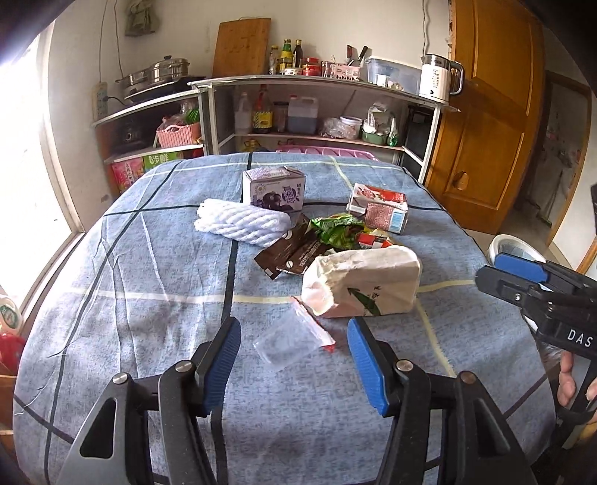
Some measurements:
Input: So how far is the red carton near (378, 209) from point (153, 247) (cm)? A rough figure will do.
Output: Roughly 27 centimetres
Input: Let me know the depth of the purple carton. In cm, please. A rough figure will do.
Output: Roughly 26 centimetres
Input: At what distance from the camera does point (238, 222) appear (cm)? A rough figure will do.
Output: Roughly 22 centimetres
